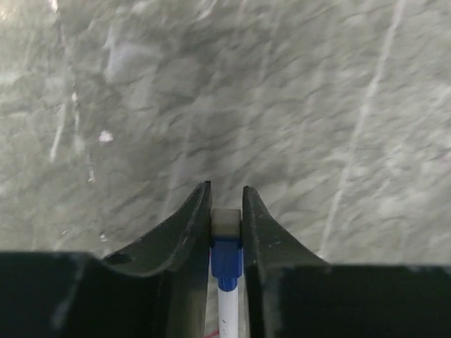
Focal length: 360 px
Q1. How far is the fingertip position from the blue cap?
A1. Roughly 3.0 centimetres

